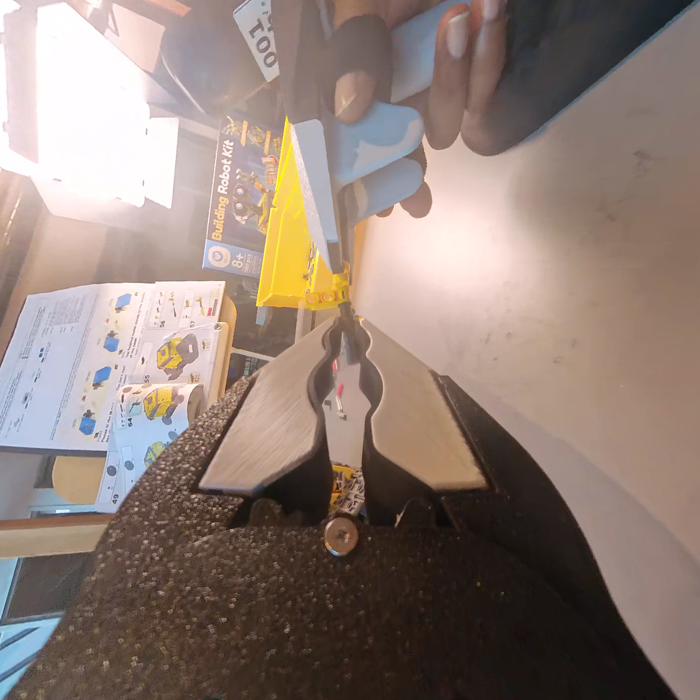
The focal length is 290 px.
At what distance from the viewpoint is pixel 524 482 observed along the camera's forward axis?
0.065 meters

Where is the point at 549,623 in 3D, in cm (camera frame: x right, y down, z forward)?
(2.9, 4.0, 4.2)

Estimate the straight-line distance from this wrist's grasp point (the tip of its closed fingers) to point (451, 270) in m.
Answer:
0.105

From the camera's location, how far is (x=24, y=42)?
384mm

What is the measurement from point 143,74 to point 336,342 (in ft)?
2.338

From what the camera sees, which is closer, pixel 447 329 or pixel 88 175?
pixel 447 329

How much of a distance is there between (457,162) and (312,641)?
27.5cm

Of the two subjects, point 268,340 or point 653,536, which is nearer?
point 653,536

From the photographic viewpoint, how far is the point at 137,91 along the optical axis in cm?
57.0

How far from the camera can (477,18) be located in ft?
0.442

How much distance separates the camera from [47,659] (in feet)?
0.138

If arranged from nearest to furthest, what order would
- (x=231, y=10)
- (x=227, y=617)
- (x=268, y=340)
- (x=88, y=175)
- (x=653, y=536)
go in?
1. (x=227, y=617)
2. (x=653, y=536)
3. (x=231, y=10)
4. (x=88, y=175)
5. (x=268, y=340)

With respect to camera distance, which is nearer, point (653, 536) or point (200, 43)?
point (653, 536)

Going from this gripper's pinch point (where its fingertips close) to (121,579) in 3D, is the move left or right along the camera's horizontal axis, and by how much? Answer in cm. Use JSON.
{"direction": "left", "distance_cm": 3.9}

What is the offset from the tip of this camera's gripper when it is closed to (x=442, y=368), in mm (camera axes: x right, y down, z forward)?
(65, 28, 55)

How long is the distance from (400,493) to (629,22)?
19.8cm

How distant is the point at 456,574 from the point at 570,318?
128 millimetres

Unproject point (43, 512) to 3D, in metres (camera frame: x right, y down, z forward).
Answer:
(-3.049, 1.613, 2.923)

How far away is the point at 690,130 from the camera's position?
0.340ft

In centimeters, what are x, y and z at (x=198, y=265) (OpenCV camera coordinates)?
(-33.9, -18.8, 65.5)

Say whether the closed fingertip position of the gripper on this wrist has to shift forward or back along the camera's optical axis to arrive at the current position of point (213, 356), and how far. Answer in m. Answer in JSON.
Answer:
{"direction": "forward", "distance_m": 0.310}

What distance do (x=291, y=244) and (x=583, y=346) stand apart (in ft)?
2.021

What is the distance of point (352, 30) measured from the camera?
4.85 inches

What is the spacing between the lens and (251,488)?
0.064 meters

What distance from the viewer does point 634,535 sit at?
0.102 meters

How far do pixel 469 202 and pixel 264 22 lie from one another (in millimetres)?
163

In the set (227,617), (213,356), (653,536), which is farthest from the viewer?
(213,356)
